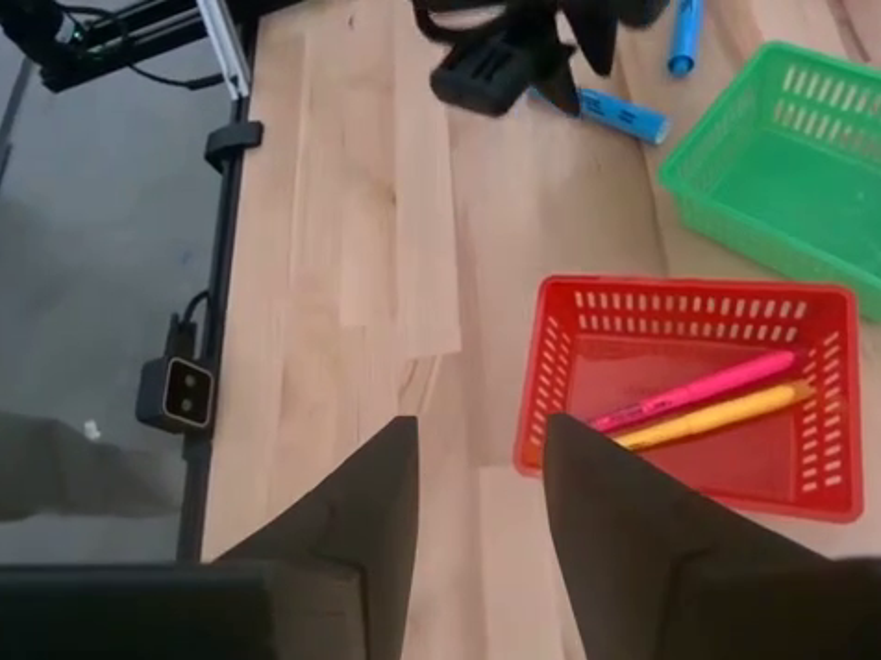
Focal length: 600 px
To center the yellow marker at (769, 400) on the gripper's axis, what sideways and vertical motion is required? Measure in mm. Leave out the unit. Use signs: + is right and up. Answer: [168, -86]
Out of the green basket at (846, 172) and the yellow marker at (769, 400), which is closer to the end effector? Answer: yellow marker
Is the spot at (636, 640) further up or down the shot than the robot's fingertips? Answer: down
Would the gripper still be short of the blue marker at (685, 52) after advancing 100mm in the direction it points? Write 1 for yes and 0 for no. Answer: 1
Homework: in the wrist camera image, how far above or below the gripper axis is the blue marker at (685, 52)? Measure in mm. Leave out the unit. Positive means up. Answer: 95
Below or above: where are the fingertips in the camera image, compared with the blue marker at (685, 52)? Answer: below
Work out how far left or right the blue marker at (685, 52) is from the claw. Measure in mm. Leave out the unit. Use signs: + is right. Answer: 168
